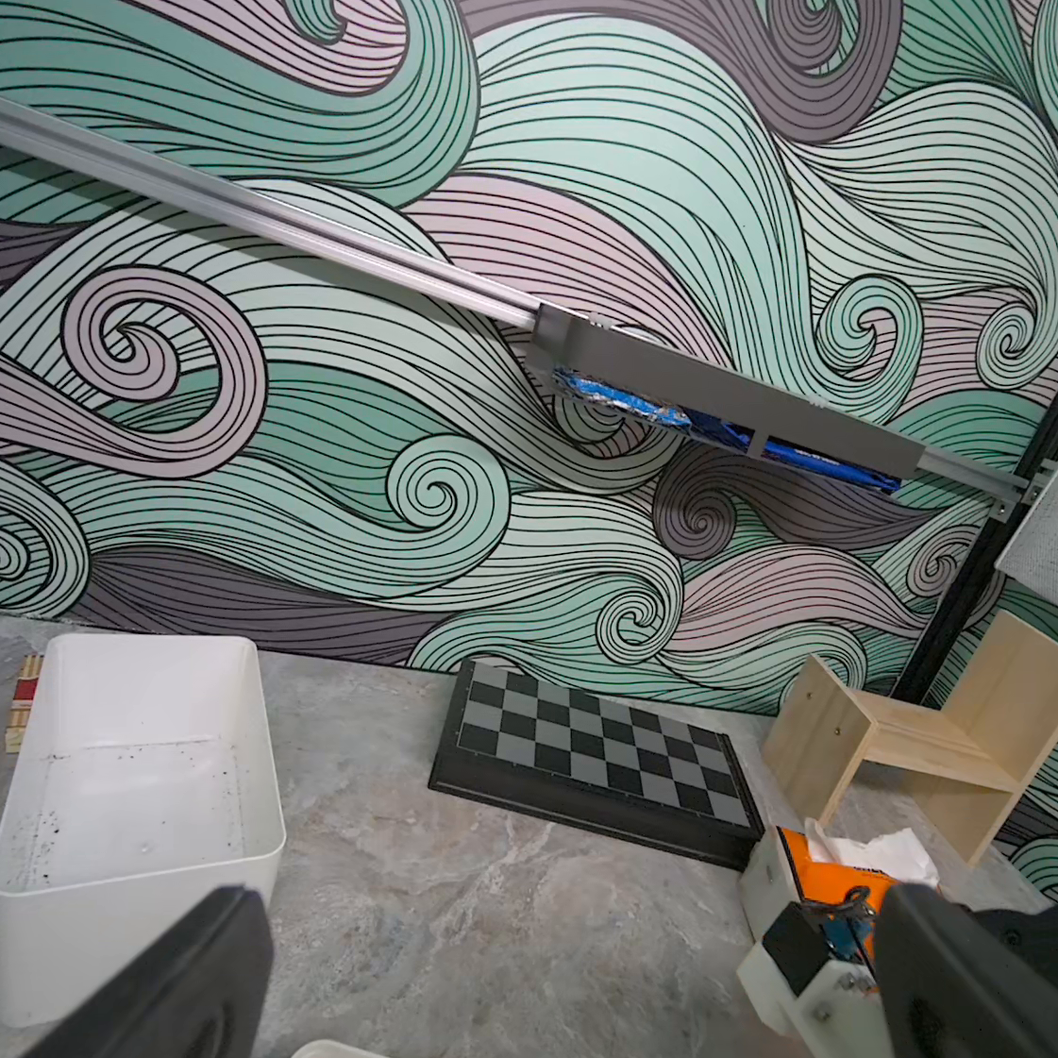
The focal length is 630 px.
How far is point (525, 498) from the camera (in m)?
0.714
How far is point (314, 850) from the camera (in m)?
0.472
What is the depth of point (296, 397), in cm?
60.5
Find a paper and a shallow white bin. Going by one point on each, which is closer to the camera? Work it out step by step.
Paper: at (893, 854), depth ≈ 52.6 cm
Shallow white bin: at (143, 791), depth ≈ 46.6 cm
Depths: 46.6 < 52.6
Closer: shallow white bin
